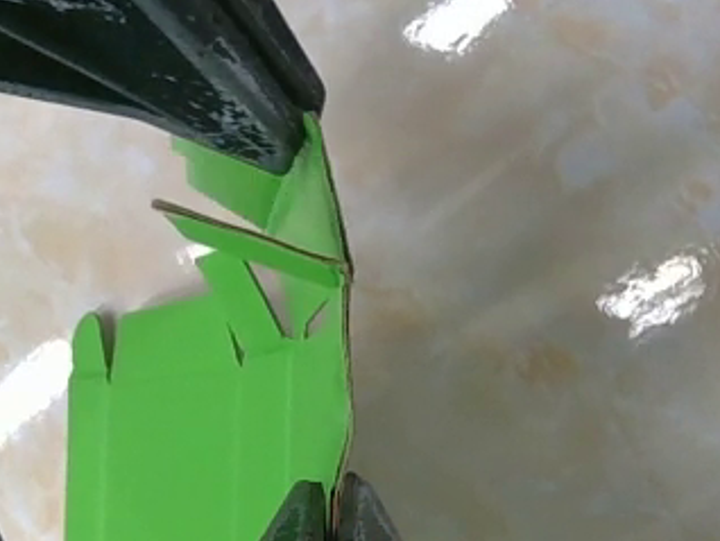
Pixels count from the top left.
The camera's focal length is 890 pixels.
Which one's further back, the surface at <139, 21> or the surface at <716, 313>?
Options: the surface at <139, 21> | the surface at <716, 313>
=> the surface at <716, 313>
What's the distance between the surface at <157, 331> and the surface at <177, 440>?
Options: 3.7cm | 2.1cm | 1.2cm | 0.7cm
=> 3.7cm
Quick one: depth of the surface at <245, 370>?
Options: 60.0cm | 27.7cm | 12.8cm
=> 27.7cm
